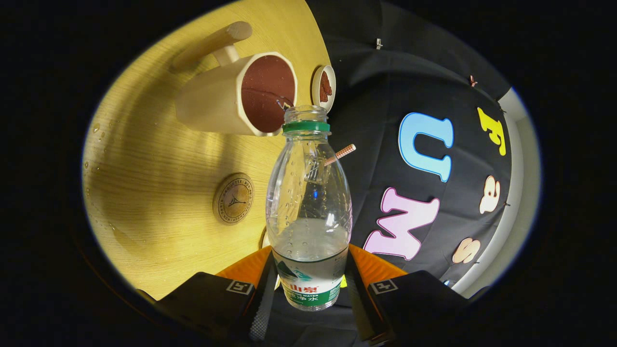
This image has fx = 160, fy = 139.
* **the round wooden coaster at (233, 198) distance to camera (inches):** 9
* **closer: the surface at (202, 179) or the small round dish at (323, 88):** surface at (202, 179)
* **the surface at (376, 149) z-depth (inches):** 23
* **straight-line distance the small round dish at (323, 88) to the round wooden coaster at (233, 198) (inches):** 19
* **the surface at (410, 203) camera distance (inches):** 22
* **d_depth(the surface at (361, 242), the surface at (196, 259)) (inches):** 17
